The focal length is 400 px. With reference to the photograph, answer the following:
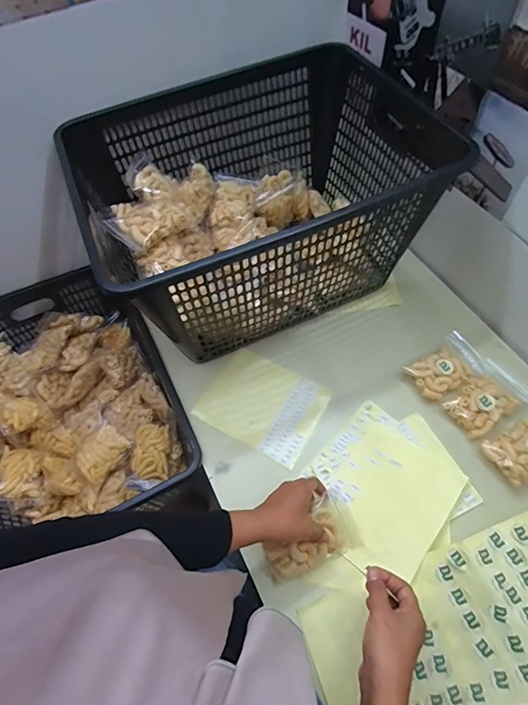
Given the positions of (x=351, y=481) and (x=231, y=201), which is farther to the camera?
(x=231, y=201)

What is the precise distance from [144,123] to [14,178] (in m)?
0.420

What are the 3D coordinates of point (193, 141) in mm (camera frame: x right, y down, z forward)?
(-140, -417, 782)

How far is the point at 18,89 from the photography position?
2.248 ft

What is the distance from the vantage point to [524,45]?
0.499 m

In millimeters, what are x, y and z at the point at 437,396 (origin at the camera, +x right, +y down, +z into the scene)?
(299, 75, 680)

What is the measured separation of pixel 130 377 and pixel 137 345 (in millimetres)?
106

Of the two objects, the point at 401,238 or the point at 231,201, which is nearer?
the point at 401,238

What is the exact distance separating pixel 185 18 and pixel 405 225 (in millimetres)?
511

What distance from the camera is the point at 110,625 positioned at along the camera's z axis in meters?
0.226

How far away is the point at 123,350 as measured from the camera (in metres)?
0.922

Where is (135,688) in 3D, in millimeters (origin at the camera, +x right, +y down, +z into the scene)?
(-68, 178, 209)

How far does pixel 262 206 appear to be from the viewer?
827 mm

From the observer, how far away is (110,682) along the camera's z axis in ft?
0.670

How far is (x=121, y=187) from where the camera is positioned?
0.786m

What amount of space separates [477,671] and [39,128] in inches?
46.04

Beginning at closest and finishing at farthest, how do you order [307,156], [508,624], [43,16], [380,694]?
[380,694]
[508,624]
[43,16]
[307,156]

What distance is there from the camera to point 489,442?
628 mm

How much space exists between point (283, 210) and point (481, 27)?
0.426 meters

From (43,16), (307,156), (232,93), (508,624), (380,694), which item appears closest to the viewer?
(380,694)

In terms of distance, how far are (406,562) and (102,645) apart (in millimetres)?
478

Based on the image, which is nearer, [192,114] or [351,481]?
[351,481]

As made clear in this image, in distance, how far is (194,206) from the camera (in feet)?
2.458
